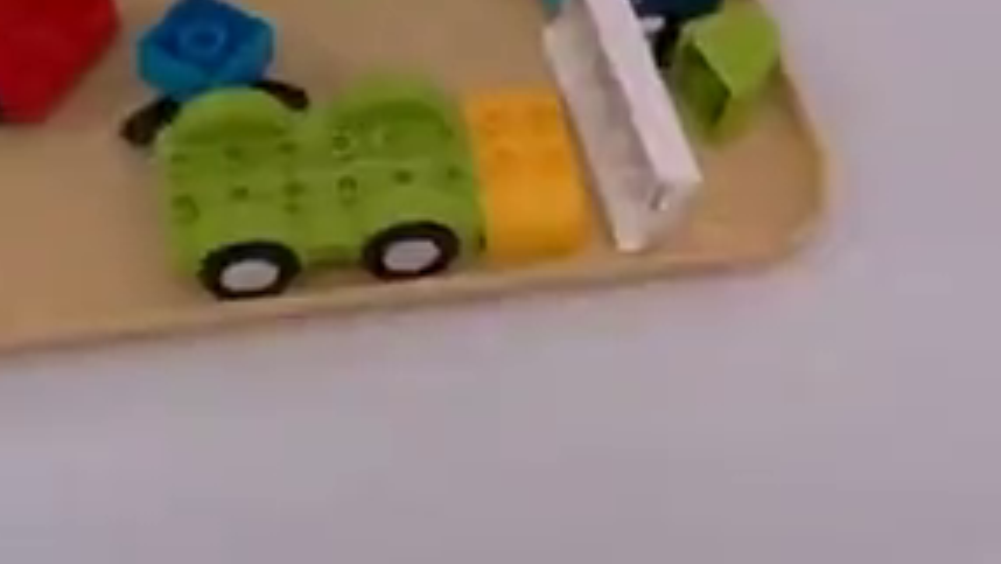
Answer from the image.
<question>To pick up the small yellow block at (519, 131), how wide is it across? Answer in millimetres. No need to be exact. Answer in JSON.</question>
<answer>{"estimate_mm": 31}</answer>
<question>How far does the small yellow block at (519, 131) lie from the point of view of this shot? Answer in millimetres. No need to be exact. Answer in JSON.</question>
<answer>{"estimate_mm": 439}</answer>
